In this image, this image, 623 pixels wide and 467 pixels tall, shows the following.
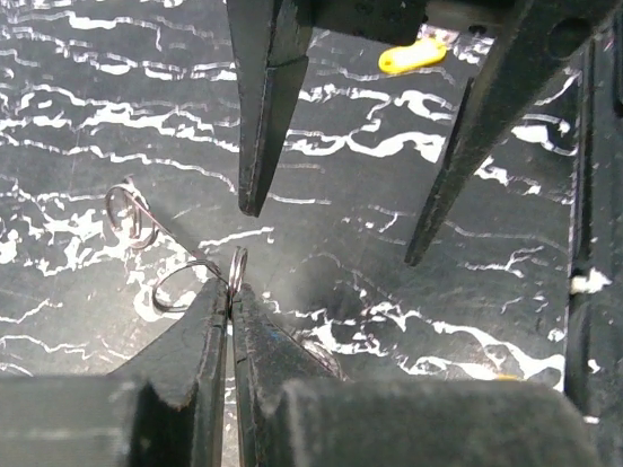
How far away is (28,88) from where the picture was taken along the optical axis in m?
0.378

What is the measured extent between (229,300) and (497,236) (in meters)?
0.188

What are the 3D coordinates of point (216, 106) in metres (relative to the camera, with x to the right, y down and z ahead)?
(-0.071, -0.094, 0.355)

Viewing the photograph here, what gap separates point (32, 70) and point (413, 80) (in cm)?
31.7

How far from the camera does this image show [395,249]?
0.925 feet

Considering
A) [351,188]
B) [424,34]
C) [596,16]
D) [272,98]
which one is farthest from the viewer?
[424,34]

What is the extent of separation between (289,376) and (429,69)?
1.094 ft

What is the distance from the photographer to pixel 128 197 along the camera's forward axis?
1.011 ft

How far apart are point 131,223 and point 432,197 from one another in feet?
0.671

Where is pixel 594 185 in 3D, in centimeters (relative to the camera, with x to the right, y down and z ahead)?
(16.1, -2.8, 30.6)

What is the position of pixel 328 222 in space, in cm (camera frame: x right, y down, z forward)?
(0.9, -0.6, 29.3)

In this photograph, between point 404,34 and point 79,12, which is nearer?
point 404,34

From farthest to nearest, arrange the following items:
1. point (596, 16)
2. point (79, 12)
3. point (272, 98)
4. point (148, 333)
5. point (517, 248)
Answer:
point (79, 12)
point (517, 248)
point (148, 333)
point (272, 98)
point (596, 16)

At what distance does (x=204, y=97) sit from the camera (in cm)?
36.1

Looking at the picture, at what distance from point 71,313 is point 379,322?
0.560 feet

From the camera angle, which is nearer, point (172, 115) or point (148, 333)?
point (148, 333)

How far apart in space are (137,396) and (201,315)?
75 millimetres

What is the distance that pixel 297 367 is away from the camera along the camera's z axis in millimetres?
82

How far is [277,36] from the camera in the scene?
5.50 inches

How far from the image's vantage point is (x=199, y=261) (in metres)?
0.278

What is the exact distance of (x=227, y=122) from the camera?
1.131ft

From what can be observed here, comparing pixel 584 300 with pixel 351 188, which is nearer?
pixel 584 300

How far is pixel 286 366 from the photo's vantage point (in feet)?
0.272
